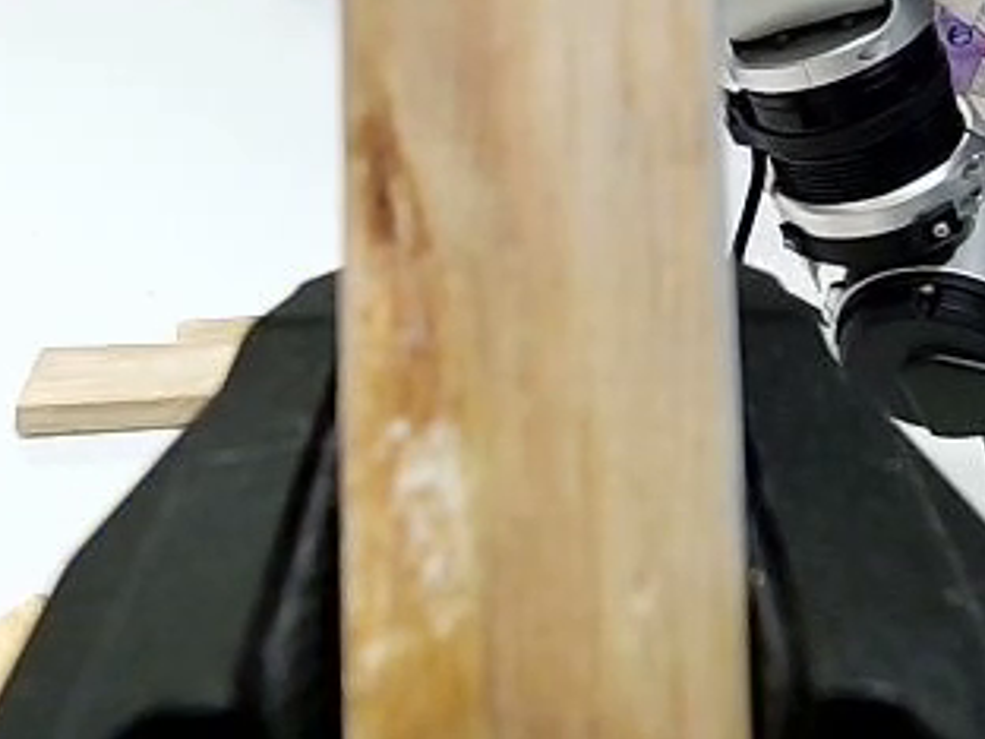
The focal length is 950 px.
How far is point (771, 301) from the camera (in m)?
0.078
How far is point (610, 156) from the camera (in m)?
0.060
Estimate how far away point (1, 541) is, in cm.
38.7
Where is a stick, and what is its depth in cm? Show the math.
Position in the image: (538, 386)
Endpoints: (347, 218), (719, 210)
Size in the image = sqrt((719 - 347)^2 + (218 - 210)^2) = 372 px
Actual size: about 2.3 cm
Distance = focal length * actual size / size in the image = 950 * 2.3 / 372 = 5.9 cm
